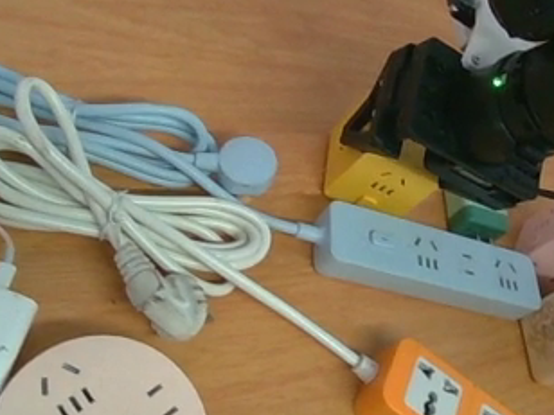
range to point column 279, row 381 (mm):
411
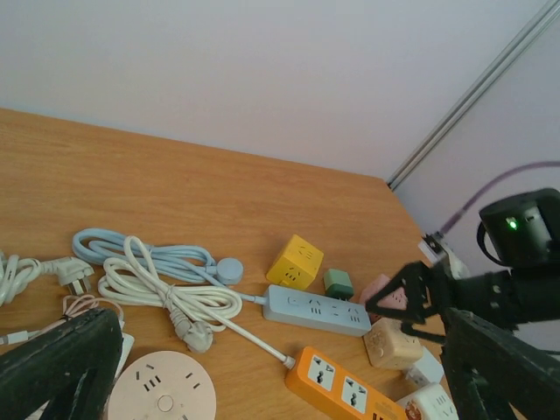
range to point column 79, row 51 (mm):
499
